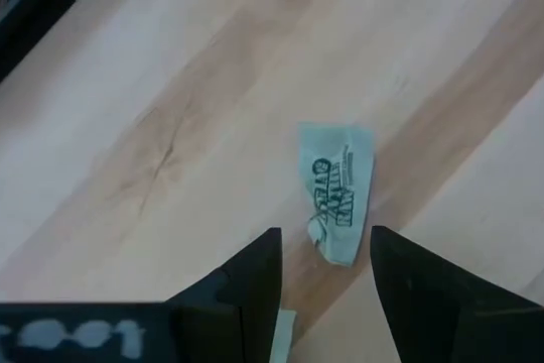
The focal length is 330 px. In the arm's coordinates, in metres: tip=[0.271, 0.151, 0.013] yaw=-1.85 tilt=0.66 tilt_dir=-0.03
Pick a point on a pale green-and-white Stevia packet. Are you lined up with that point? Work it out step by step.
Pale green-and-white Stevia packet: at (335, 145)
Going straight down, the gripper lands at: (335, 246)
Offset right in the picture: about 0.002 m
Offset up in the picture: about 0.042 m
Picture right, in the arm's axes = (cos(yaw), sin(yaw)) = (cos(-1.85), sin(-1.85)) = (-0.276, -0.961)
Picture up, in the arm's axes = (-sin(yaw), cos(yaw)) = (0.961, -0.276)
Move = offset right * picture right + offset up * picture up = 0.002 * (-0.276, -0.961) + 0.042 * (0.961, -0.276) = (0.040, -0.014) m
Target = tip + move = (0.271, 0.151) + (0.040, -0.014) = (0.311, 0.137) m
Length of the move = sqrt(0.040^2 + (-0.014)^2) = 0.042 m
Lined up (within 0.02 m)? 0.042 >= 0.02, so no
